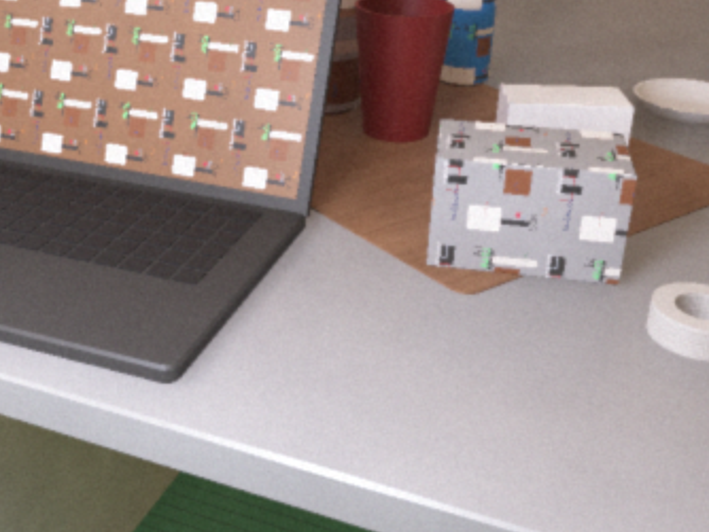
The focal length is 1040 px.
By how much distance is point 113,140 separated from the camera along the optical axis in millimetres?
764

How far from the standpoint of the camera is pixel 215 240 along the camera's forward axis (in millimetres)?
686

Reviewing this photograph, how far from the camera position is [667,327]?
2.042 feet

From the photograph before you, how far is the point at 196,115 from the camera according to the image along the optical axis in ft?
2.446

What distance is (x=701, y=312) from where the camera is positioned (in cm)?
65.3

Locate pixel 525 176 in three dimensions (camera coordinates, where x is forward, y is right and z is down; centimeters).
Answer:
(66.0, 10.4, -5.6)

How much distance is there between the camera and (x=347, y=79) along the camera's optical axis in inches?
36.51

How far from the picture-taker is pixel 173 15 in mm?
743

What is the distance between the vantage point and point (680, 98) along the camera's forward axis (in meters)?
1.016

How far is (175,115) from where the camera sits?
0.750 metres
